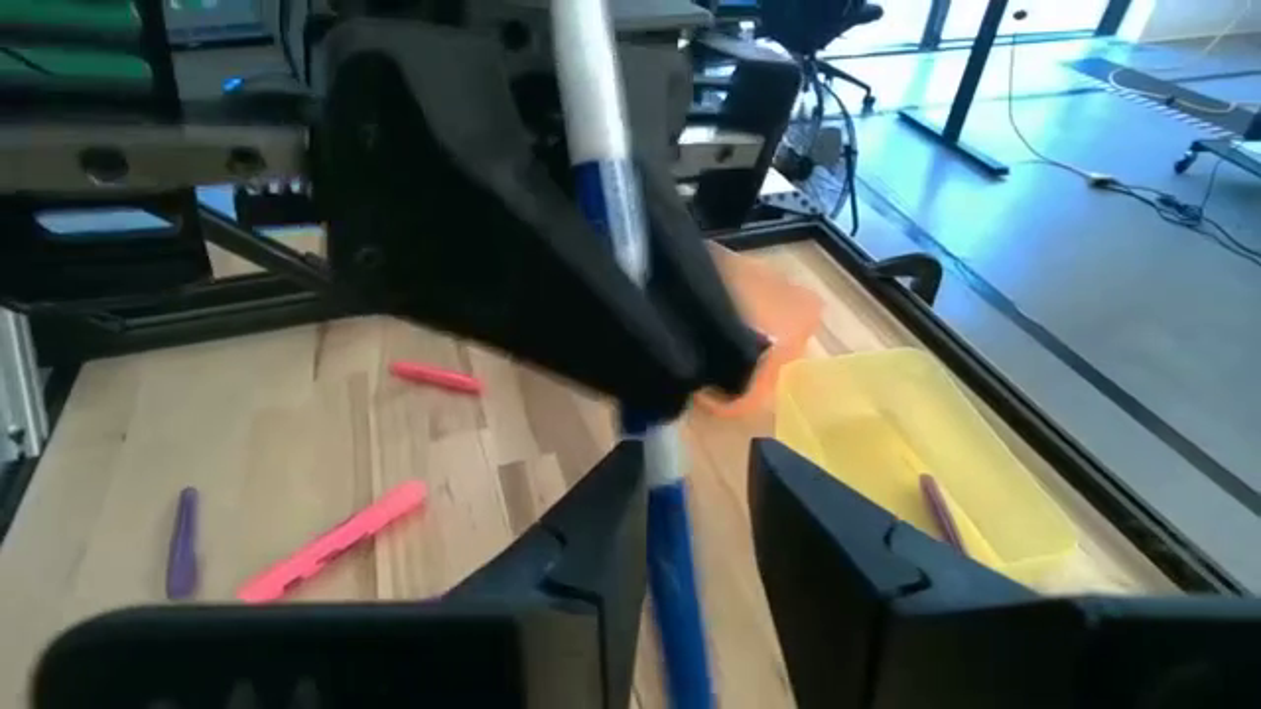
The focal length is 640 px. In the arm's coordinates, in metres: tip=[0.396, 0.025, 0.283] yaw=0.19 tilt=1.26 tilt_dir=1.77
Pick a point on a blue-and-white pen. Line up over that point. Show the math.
Blue-and-white pen: pixel (588, 71)
Where the gripper would land: (704, 464)
Error right in the picture ≈ -0.018 m
Error up in the picture ≈ 0.034 m
Picture right, in the arm's axes = (cos(yaw), sin(yaw)) = (cos(0.19), sin(0.19)) = (0.982, 0.189)
Picture up, in the arm's axes = (-sin(yaw), cos(yaw)) = (-0.189, 0.982)
Move = error right · picture right + error up · picture up = -0.018 · (0.982, 0.189) + 0.034 · (-0.189, 0.982) = (-0.024, 0.030) m
New position = tip + move = (0.396, 0.025) + (-0.024, 0.030) = (0.372, 0.055) m
Length of the move = √((-0.024)² + 0.030²) = 0.038 m
Already lined up (within 0.02 m)? 0.038 ≥ 0.02, so no
